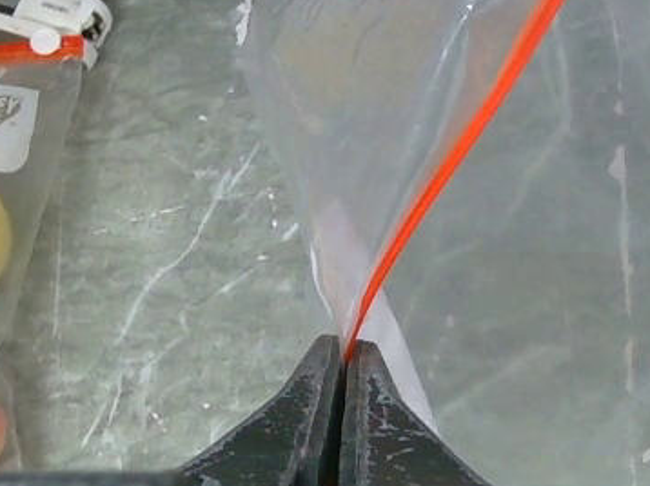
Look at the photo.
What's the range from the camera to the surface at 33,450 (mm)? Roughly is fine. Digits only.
372

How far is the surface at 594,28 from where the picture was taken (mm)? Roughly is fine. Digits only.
423

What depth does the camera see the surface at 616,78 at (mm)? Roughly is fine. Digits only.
415

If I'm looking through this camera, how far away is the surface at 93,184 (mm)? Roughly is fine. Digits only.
405

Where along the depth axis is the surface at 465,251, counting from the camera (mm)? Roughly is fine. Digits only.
393

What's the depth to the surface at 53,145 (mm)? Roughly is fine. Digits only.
373

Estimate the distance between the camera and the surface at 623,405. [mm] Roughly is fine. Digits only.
372

